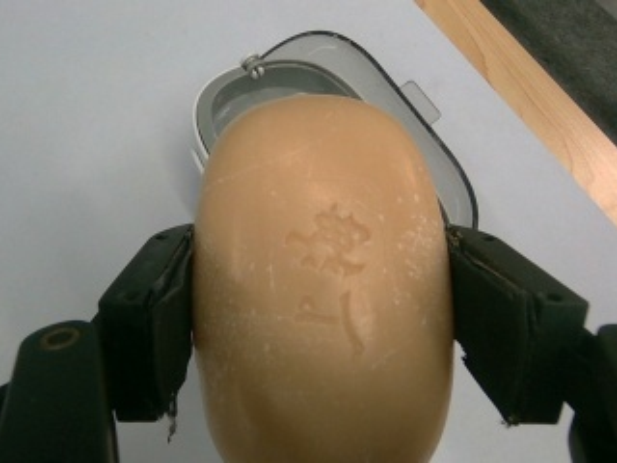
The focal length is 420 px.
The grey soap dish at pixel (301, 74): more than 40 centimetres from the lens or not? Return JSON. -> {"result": false}
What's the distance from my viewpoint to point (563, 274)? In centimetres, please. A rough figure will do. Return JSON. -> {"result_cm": 23}
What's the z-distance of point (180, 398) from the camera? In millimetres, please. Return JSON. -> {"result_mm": 184}
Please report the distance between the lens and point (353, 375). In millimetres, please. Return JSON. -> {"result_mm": 74}
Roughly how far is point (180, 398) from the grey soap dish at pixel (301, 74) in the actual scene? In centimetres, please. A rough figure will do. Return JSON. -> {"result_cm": 16}
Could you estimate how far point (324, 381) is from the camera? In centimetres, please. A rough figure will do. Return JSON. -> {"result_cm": 7}
